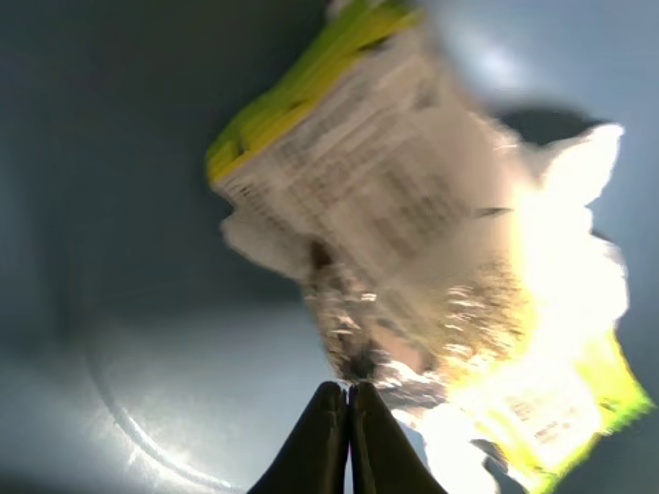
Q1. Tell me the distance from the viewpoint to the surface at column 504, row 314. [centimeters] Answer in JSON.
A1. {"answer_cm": 8.4}

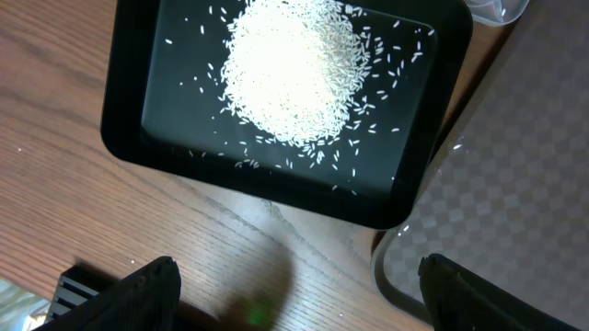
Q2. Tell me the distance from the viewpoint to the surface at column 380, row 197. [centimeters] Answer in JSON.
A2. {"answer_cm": 28.0}

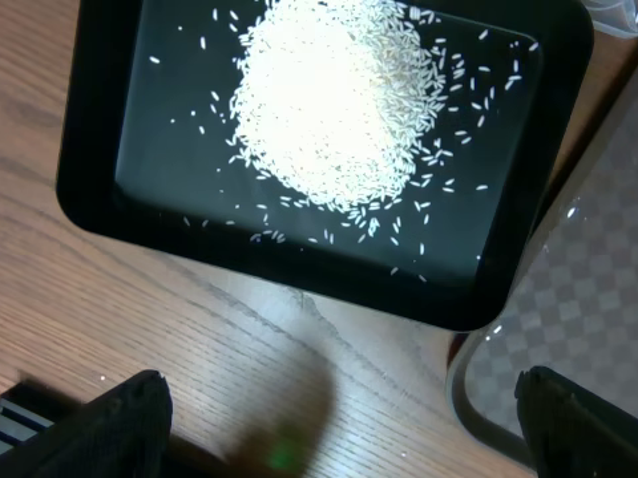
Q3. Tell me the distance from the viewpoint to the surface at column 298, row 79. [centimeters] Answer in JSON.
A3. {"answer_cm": 26.7}

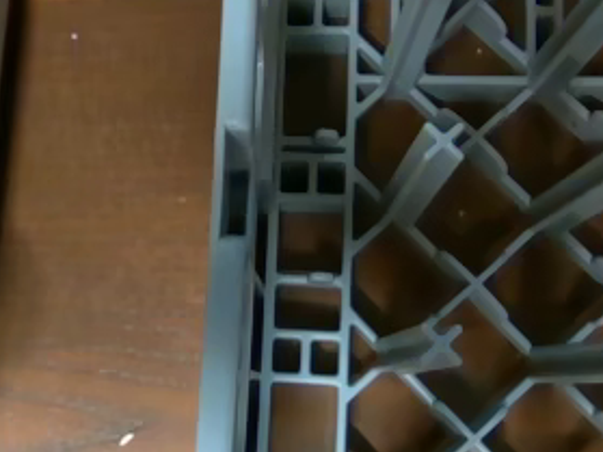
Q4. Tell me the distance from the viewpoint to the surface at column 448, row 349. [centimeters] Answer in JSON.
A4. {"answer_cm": 18.1}

